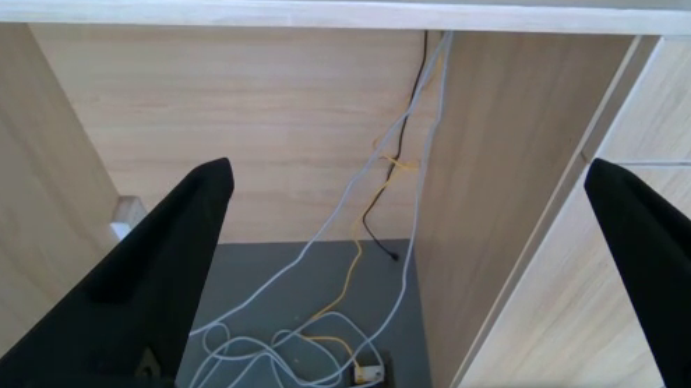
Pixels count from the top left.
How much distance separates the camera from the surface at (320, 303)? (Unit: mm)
1200
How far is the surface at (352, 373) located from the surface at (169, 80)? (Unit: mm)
755
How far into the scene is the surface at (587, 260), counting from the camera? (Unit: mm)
520
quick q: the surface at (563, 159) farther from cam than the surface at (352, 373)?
no
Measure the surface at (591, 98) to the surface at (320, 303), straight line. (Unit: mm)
931
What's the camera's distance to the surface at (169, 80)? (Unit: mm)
931
